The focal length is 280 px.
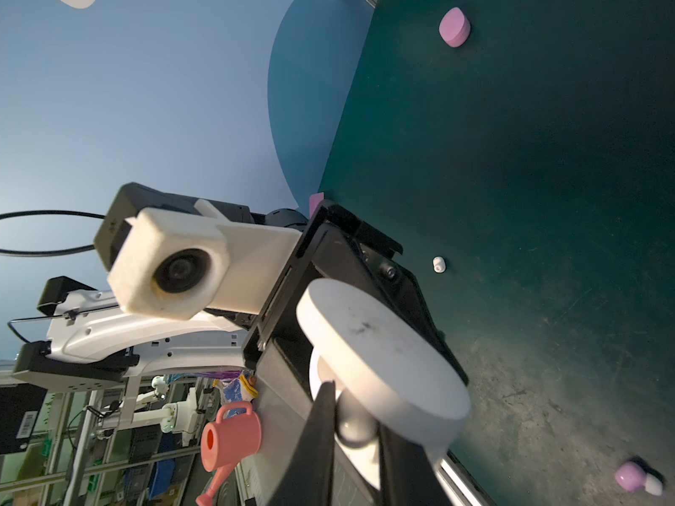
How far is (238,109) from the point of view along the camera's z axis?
0.656 m

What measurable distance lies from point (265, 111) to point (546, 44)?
0.570m

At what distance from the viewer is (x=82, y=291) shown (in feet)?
1.177

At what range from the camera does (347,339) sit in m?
0.077

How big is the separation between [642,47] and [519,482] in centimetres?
42.8

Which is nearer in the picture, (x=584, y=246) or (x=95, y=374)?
(x=584, y=246)

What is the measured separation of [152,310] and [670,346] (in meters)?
0.361

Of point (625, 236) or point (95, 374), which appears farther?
point (95, 374)

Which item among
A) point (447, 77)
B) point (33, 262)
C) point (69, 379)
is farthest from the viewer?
point (33, 262)

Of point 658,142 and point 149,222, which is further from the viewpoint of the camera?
point 658,142

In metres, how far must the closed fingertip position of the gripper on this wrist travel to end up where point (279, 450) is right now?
0.736

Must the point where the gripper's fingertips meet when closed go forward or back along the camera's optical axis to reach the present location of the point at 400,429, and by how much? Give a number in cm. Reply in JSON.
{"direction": "back", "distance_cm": 2.6}

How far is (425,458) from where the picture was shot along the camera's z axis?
2.63 inches

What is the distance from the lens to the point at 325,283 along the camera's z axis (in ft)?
0.330

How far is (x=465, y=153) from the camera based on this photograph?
0.404 m

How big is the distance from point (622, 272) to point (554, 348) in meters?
0.092

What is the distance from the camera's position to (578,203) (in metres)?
0.286

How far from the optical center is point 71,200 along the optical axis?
0.582m

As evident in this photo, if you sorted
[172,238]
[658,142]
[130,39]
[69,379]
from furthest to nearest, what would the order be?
[130,39], [69,379], [658,142], [172,238]

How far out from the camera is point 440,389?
0.078 metres

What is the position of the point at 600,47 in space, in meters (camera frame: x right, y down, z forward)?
(0.288, -0.210, 0.282)

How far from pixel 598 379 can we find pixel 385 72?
60.1cm

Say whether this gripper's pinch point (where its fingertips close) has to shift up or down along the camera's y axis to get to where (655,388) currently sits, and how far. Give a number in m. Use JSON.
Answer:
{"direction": "down", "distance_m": 0.061}

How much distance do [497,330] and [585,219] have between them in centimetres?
14.5

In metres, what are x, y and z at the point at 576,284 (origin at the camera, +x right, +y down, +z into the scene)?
(0.242, 0.030, 0.281)

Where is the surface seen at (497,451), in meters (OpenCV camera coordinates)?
(0.177, 0.204, 0.323)

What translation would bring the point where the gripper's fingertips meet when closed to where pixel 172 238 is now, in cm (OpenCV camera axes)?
(-5.9, -4.8, 0.2)
